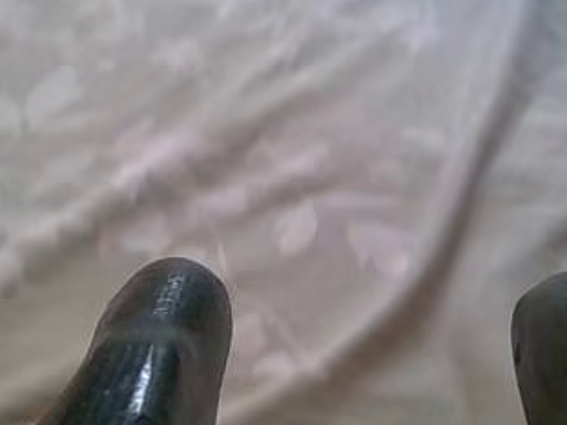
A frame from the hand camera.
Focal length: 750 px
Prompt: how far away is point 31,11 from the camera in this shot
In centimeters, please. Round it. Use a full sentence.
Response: Seen from the camera, point 31,11 lies at a depth of 45 cm.

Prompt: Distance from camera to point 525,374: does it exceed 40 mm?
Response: Yes

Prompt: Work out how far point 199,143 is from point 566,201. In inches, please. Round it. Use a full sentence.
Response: A string stretched from point 199,143 to point 566,201 would measure 8 in.

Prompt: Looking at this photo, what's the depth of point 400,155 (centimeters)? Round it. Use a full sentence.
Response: Measured from the camera, point 400,155 is 41 cm away.

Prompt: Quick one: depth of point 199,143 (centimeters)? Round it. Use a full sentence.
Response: Measured from the camera, point 199,143 is 39 cm away.

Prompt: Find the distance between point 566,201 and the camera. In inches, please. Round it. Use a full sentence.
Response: The camera is separated from point 566,201 by 16 in.

